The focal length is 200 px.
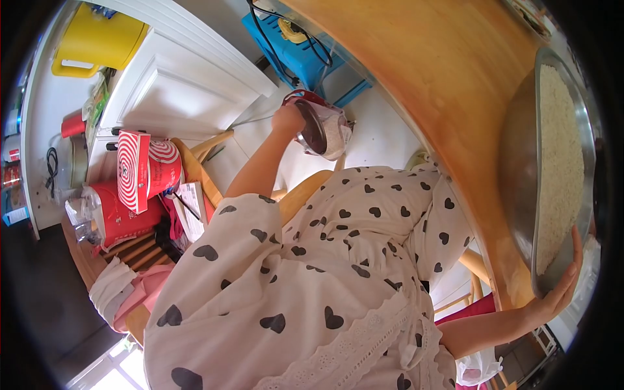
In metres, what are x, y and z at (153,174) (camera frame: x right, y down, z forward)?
(-0.425, -0.054, 0.443)

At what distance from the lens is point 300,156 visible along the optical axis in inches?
37.67

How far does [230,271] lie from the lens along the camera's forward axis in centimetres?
16.8

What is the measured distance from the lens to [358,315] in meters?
0.164

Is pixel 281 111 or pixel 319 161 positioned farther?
pixel 319 161

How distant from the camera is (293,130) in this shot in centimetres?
40.2

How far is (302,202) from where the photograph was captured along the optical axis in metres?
0.572

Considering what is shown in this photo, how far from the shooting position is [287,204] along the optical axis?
1.872ft

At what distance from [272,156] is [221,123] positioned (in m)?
0.667

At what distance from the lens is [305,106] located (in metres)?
0.558

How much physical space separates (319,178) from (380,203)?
0.731 feet

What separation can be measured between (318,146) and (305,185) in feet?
0.399

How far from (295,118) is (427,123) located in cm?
29.7

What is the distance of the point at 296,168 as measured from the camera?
96.4 centimetres

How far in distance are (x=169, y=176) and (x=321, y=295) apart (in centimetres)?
59.2

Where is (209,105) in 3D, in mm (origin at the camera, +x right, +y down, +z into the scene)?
(-380, -352, 679)

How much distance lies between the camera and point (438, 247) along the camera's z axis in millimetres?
318

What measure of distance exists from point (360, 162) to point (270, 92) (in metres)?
0.572

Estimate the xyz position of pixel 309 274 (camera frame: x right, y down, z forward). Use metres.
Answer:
(0.006, 0.085, 0.198)
